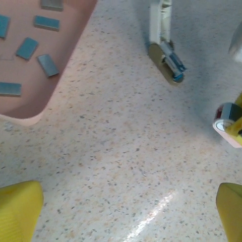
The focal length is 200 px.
range to the speckled table at pixel (x=116, y=157): 22 cm.
est. distance pixel (x=24, y=209) to the speckled table at pixel (x=116, y=157): 14 cm.
the salmon-pink tray at pixel (x=68, y=30) distance from lens: 24 cm.
closer: the stapler at pixel (x=166, y=62) or the staples at pixel (x=5, y=89): The staples.
pixel (x=24, y=209) camera range: 8 cm.
more distant: pixel (x=144, y=146) or pixel (x=93, y=193): Pixel (x=144, y=146).
